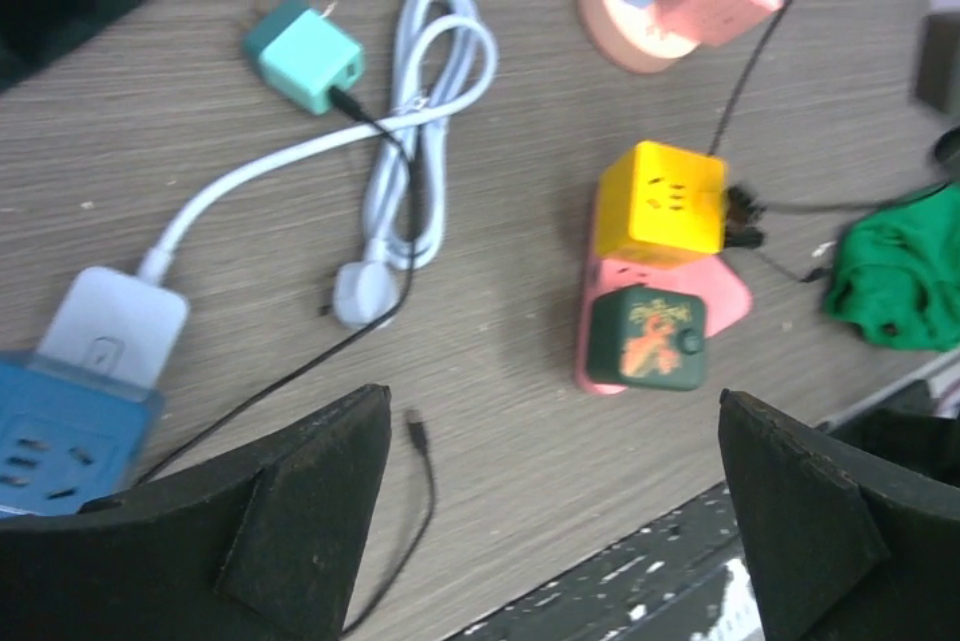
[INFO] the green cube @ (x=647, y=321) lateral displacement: 0.05 meters to the right
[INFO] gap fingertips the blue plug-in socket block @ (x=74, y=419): 0.18 meters
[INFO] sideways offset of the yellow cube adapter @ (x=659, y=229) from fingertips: 0.06 meters to the right
